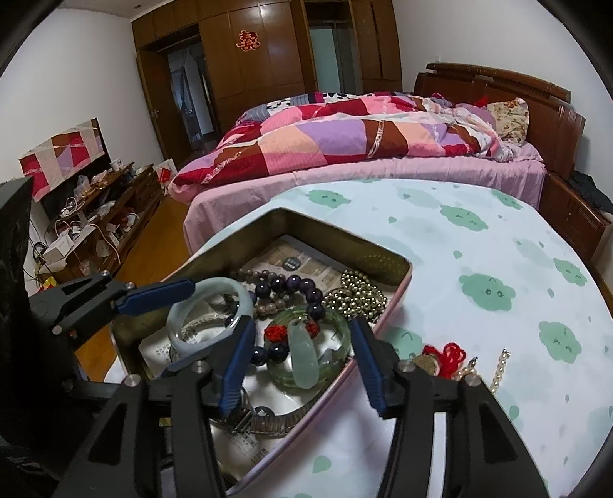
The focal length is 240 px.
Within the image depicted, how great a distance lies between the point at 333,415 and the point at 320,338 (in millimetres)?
57

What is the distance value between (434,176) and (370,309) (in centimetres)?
84.7

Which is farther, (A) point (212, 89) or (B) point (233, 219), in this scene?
(A) point (212, 89)

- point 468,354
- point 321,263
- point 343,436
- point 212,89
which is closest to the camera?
point 343,436

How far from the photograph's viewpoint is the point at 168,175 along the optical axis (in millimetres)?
2449

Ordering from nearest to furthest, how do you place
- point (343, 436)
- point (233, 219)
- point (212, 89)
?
point (343, 436) → point (233, 219) → point (212, 89)

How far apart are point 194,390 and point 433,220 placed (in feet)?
0.967

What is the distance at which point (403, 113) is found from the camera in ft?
3.244

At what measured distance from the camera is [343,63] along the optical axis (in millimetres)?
2768

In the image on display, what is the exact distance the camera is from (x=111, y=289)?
4.43 inches

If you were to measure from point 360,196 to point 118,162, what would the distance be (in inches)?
79.40

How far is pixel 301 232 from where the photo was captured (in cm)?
24.0

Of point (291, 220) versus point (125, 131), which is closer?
point (291, 220)

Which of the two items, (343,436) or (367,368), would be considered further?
(343,436)

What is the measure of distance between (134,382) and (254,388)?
0.321 feet

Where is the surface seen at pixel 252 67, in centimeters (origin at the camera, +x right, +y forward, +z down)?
(-67.1, 231.8, -236.0)

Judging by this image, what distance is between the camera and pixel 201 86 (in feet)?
10.875

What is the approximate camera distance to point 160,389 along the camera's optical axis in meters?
0.066

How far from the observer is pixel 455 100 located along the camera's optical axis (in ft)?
4.923

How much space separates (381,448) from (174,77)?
4.703 meters

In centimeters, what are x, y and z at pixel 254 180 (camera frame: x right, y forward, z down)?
(-17.8, 78.4, -24.0)

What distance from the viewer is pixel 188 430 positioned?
0.046 metres

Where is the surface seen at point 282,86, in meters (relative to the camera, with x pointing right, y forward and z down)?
(-0.291, 2.575, -2.150)
